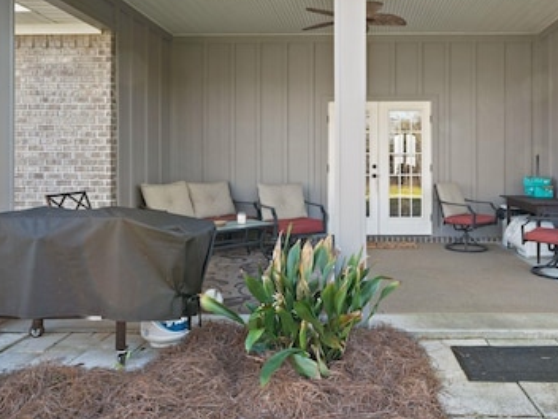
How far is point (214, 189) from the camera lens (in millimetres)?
7234

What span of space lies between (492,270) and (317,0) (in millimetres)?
3639

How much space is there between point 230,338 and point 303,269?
2.62 feet

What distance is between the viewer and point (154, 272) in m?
2.90

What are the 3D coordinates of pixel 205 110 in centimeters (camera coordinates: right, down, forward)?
(-106, -148, 756)

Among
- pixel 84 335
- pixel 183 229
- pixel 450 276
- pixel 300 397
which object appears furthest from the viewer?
pixel 450 276

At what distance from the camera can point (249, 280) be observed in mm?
2746

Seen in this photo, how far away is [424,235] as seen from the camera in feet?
23.7

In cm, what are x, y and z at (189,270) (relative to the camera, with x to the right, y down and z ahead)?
(-49, 34, 304)

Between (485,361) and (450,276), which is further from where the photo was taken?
(450,276)

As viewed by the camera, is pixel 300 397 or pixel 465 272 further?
pixel 465 272

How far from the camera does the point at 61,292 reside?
9.82 ft

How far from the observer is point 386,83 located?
7104 mm

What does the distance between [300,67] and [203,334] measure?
16.2ft

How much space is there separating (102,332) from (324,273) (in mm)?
1838

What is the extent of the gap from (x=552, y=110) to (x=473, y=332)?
4152 millimetres

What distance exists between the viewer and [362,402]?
2.42 meters

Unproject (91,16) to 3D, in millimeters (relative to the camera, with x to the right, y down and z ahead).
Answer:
(-1962, -2055, 5508)

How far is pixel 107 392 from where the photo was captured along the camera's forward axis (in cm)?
273

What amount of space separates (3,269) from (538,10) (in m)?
5.97

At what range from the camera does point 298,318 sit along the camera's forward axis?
107 inches

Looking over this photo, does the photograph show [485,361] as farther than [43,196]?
No

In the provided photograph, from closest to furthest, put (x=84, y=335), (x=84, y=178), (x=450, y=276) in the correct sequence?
(x=84, y=335) → (x=450, y=276) → (x=84, y=178)
